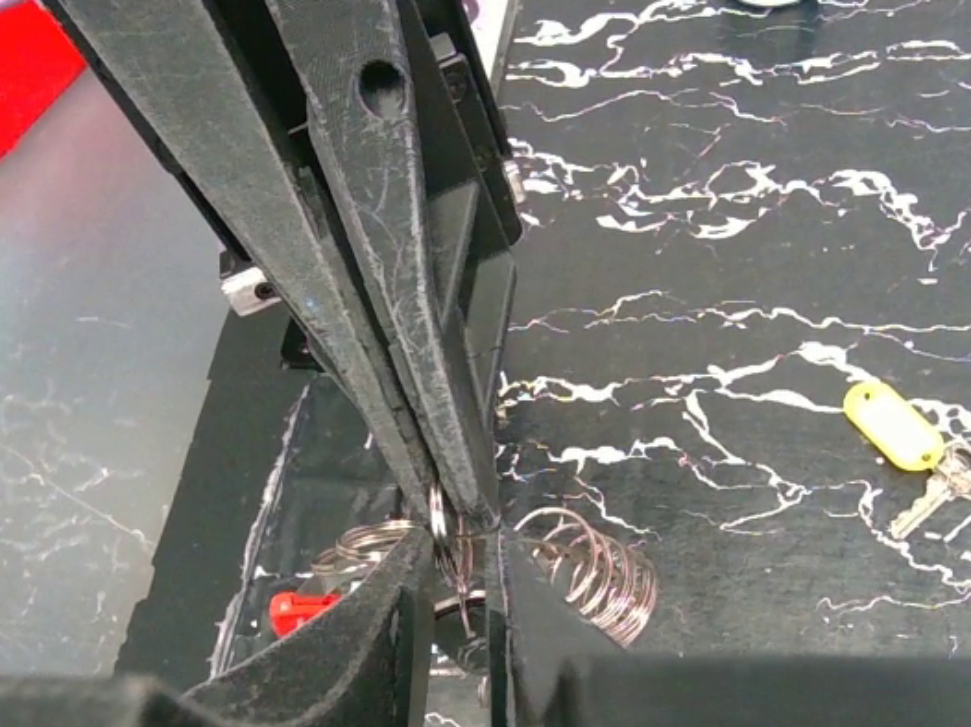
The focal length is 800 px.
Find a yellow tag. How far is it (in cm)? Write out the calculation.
Pixel: (879, 410)
Edges: (854, 386), (933, 465)
Size in pixels = √((933 - 854)² + (465 - 386)²) = 112 px
Real size ≈ 4.8 cm
Depth = focal length · real size / size in pixels = 800 · 4.8 / 112 = 34.3 cm
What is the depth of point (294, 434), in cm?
41.2
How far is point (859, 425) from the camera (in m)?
0.35
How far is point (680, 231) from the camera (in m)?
0.42
